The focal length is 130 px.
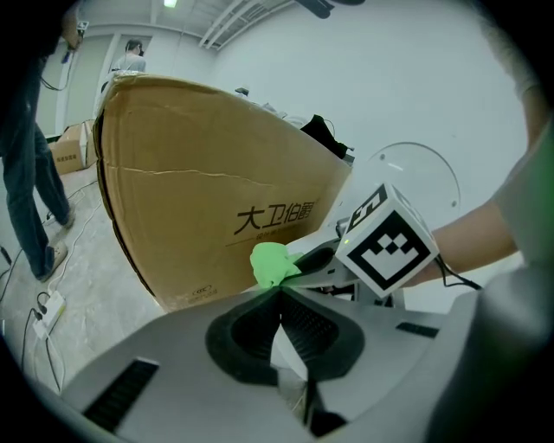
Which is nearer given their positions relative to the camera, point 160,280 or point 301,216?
point 160,280

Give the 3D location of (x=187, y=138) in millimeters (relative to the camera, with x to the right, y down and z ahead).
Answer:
(-116, -109, 132)

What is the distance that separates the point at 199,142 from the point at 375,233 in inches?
8.75

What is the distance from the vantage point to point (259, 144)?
208 millimetres

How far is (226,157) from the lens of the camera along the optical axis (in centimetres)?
18.8

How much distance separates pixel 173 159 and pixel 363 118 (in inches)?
32.16

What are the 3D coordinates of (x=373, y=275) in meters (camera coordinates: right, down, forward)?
(0.080, 0.044, 0.089)

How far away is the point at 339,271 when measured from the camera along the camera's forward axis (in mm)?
127

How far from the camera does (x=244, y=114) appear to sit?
15.5 cm

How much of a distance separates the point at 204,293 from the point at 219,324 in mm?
414

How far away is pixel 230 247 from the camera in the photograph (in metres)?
0.324

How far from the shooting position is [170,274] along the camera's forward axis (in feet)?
0.772

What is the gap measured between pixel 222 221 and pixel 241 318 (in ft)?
0.751

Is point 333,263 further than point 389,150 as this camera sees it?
No

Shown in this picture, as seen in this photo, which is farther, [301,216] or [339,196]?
[339,196]

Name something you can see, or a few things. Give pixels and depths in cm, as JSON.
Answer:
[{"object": "cloth", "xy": [270, 264], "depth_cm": 18.2}]

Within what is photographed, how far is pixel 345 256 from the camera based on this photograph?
9.9 centimetres

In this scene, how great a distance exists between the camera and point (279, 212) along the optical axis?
1.268 feet
